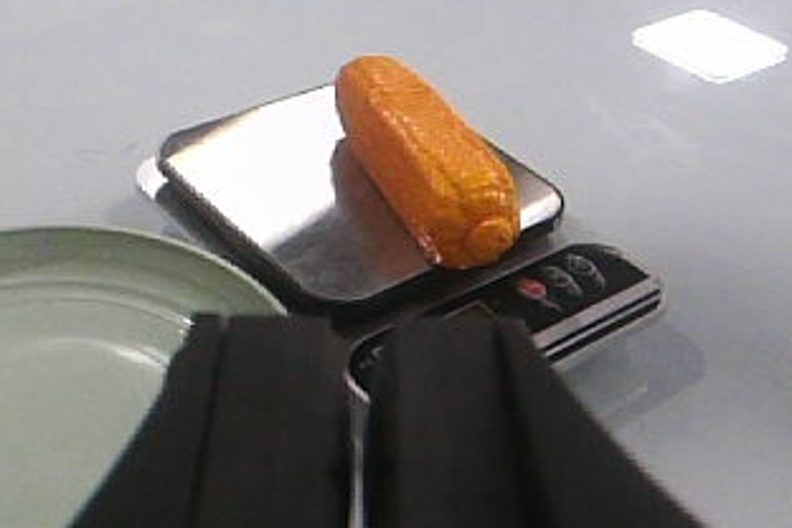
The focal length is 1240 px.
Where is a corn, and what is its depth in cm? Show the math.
Location: (440, 173)
Opposite edges: (382, 191), (467, 127)
Size in the image = √((467 − 382)² + (191 − 127)²) = 106 px
Physical size ≈ 4.3 cm
Distance = focal length × physical size / size in the image = 1240 × 4.3 / 106 = 50.3 cm
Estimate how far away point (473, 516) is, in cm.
8.5
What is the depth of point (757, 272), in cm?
56.5
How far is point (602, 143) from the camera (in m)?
0.65
